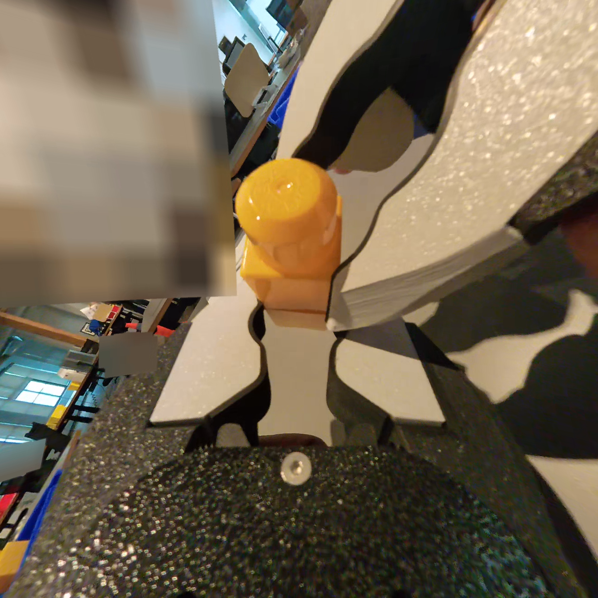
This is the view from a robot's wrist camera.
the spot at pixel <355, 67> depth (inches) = 3
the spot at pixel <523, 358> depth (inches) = 5
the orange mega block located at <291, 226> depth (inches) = 2
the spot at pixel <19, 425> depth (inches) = 196
